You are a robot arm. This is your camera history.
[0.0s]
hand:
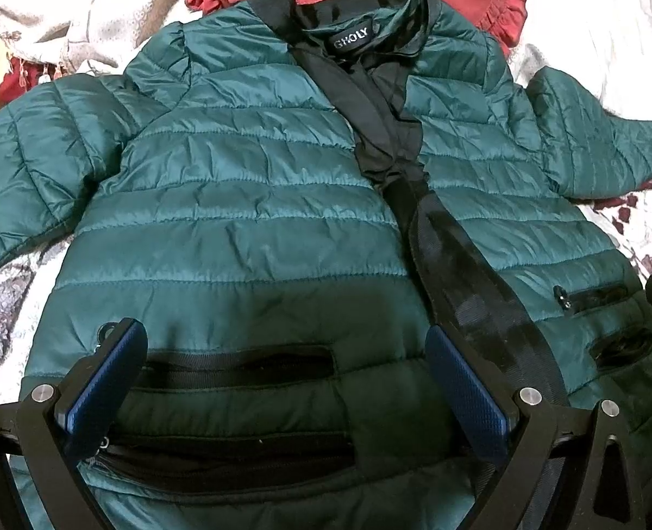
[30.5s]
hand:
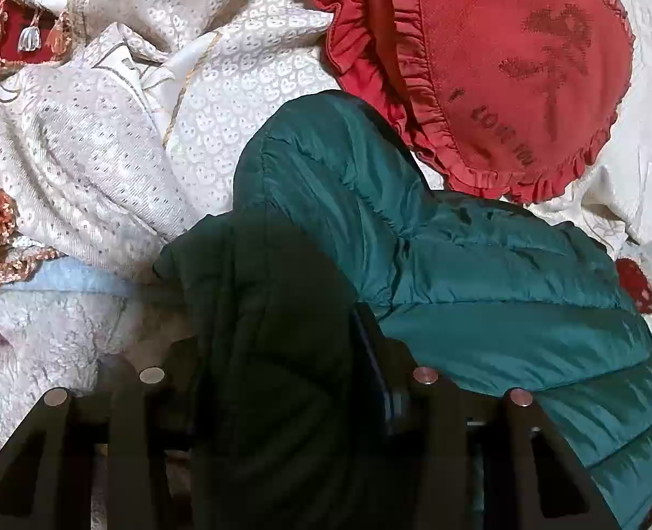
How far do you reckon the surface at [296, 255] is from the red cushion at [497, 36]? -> 21.6 cm
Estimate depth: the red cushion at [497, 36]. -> 17.5 cm
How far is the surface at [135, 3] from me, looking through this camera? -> 13.9 cm
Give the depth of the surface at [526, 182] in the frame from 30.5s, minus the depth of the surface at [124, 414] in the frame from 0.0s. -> 18.2 cm
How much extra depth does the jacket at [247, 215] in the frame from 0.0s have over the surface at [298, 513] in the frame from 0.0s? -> 9.4 cm
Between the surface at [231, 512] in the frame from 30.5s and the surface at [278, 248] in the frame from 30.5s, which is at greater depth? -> the surface at [278, 248] in the frame from 30.5s
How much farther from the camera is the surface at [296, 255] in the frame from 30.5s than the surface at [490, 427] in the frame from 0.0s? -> 4.0 cm
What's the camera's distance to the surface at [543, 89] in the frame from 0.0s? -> 31.4 cm
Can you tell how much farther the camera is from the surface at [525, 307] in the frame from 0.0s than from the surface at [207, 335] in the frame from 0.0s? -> 2.4 cm
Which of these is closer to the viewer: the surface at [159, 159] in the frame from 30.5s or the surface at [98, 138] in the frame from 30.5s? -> the surface at [98, 138] in the frame from 30.5s
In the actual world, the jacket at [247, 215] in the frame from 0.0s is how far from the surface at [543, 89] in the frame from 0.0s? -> 39.5 cm
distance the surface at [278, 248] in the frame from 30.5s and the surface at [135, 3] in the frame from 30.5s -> 19.2 cm
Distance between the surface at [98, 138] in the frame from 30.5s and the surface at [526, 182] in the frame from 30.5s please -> 35.5 cm
